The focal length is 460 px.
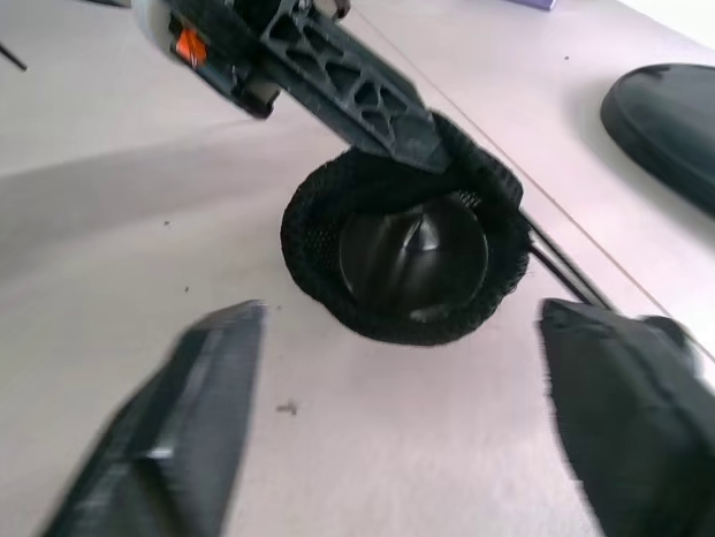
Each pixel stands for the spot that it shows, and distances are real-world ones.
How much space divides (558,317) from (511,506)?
10.8cm

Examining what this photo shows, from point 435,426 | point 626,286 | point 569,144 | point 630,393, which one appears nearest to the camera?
point 630,393

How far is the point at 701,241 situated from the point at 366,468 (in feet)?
0.836

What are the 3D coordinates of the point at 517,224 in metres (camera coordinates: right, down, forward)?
(0.052, -0.014, 0.148)

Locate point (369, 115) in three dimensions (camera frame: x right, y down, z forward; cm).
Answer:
(0.4, -4.7, 13.9)

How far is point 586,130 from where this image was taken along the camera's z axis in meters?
0.354

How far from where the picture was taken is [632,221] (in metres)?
0.285

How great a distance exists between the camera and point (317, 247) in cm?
15.4

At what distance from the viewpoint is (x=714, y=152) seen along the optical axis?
0.964 feet

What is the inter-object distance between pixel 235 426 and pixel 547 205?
0.863 ft

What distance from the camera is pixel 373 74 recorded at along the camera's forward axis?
13.6cm

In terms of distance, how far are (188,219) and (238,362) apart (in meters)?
0.183

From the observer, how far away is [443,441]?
0.586ft

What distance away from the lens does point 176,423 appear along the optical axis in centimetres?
6.0

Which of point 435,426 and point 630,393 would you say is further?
point 435,426

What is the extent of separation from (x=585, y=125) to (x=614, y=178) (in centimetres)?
6.7

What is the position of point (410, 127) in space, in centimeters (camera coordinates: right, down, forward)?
(1.7, -4.4, 14.2)

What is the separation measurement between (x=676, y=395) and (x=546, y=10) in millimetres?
588

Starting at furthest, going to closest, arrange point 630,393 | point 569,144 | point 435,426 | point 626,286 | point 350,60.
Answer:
point 569,144 > point 626,286 > point 435,426 > point 350,60 > point 630,393

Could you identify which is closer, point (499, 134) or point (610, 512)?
point (610, 512)

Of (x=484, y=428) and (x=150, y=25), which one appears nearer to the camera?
(x=150, y=25)

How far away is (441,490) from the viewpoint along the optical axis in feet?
0.550

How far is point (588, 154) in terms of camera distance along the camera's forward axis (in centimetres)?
33.2
